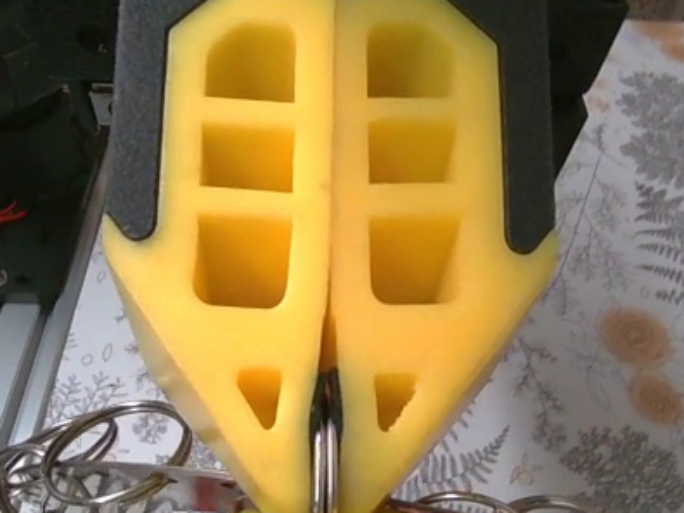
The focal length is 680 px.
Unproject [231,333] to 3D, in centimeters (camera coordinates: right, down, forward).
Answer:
(-1.2, 0.8, 7.1)

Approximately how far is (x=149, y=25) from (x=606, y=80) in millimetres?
556

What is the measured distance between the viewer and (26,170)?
15.78 inches

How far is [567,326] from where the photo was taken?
1.291 ft

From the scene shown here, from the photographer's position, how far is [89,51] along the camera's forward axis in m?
0.119

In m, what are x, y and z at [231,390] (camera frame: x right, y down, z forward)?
(-0.012, 0.014, 0.070)

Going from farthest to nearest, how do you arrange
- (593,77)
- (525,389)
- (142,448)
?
(525,389)
(142,448)
(593,77)

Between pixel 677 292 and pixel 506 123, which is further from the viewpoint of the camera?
pixel 677 292

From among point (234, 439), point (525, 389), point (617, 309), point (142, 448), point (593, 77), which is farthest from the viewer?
point (617, 309)

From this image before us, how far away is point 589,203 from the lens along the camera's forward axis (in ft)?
1.527

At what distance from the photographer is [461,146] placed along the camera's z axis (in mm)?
79

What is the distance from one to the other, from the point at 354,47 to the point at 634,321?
364 millimetres

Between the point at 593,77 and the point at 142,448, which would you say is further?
the point at 142,448

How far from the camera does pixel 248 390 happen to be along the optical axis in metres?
0.072

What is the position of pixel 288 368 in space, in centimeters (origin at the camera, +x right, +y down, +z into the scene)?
(-0.6, 1.2, 7.1)

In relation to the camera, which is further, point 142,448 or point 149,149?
point 142,448

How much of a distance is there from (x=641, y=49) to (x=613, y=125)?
0.123 metres

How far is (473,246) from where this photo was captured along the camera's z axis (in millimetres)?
76

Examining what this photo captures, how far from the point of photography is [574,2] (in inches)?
4.48

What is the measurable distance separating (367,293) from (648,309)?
377 mm

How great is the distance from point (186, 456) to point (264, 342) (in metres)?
0.264

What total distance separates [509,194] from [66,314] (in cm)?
35.3

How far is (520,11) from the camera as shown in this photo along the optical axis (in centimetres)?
8.4
